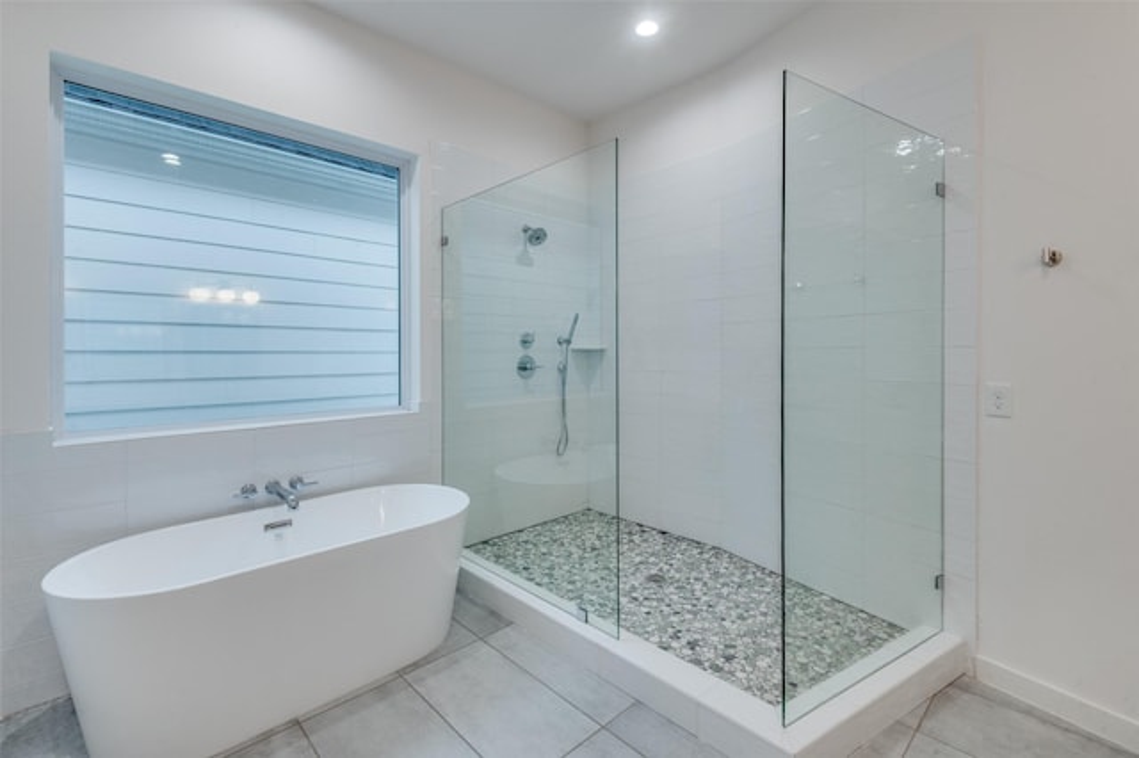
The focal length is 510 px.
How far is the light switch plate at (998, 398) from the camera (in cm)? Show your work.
Edges: (998, 382), (998, 418)
Actual size ~ 13.0 cm
Size in the image = 418 - 382 = 36 px
Depth = focal length * actual size / size in the image = 510 * 13.0 / 36 = 184.2 cm
